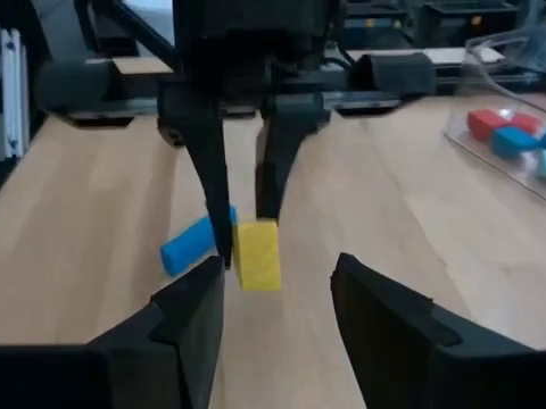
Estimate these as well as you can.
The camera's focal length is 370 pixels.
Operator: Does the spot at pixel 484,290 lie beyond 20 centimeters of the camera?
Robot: Yes
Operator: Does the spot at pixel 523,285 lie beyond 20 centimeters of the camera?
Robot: Yes
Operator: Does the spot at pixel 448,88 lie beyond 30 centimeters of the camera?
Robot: Yes
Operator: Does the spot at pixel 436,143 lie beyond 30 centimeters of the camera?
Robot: Yes
